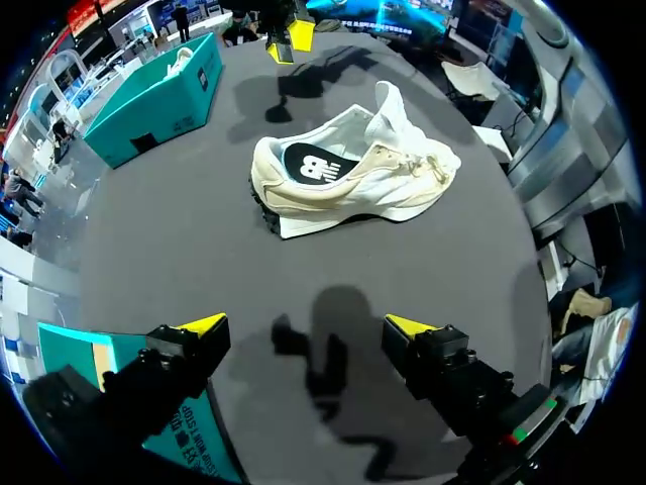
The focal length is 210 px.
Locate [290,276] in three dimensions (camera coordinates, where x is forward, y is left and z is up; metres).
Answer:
(0.252, 0.031, -0.041)

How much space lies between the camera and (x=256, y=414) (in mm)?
192

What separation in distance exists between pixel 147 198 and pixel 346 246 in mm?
361

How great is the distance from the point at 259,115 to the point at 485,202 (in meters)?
0.450

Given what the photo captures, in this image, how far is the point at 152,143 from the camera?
333mm

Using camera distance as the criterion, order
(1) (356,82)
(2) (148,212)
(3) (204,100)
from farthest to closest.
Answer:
(1) (356,82) > (3) (204,100) > (2) (148,212)

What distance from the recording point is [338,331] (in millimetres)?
229

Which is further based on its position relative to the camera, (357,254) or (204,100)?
(204,100)

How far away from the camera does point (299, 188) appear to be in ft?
0.641

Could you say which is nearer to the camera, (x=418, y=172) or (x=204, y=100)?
(x=418, y=172)

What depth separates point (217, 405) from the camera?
0.193m

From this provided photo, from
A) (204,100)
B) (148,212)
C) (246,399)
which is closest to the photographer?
(246,399)

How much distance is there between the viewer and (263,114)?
357mm

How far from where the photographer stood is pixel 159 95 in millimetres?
240

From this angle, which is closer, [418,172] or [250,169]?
[418,172]

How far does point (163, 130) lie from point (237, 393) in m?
0.490

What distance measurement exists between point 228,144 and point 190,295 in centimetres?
25.9

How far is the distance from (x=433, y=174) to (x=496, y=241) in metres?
0.173

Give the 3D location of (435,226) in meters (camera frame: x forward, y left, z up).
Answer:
(0.271, -0.170, 0.022)

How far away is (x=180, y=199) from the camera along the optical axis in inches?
11.58

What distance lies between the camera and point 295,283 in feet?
0.818

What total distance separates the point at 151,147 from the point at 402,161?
0.499m

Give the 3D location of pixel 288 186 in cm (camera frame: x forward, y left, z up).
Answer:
(19.2, 2.6, 5.1)
